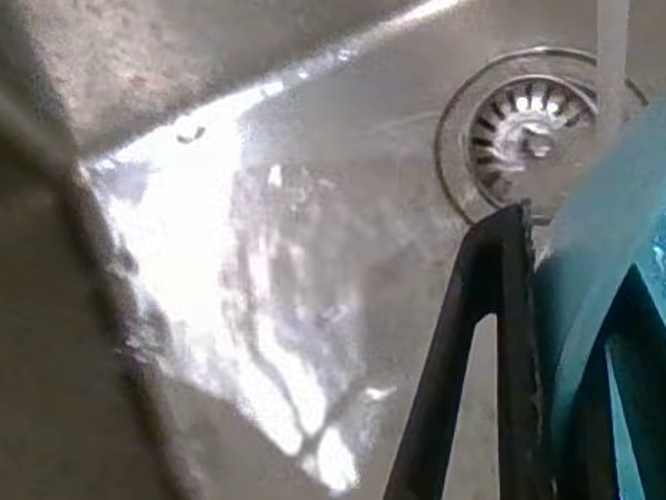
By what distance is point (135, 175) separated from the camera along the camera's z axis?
20.49 inches

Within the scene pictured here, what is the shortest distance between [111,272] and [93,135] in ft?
0.242

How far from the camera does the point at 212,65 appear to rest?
49.9 cm

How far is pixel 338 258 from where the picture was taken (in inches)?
19.23

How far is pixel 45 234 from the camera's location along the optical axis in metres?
0.459

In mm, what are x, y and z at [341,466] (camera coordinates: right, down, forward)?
(6, 105, 451)

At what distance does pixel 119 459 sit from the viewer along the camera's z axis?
0.414 meters

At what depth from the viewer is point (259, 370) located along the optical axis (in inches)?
18.71

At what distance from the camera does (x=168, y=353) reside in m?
0.486

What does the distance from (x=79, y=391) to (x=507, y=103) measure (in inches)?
10.32

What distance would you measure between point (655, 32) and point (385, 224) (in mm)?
181

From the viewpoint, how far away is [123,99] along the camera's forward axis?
49.6 cm

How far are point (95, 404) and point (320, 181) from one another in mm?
166

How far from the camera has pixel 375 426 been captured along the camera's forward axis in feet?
1.490

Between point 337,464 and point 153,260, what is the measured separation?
0.147 m

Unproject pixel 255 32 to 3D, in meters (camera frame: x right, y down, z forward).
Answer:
(-0.038, -0.112, 0.492)

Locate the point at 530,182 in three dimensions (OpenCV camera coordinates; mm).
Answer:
(105, -36, 483)
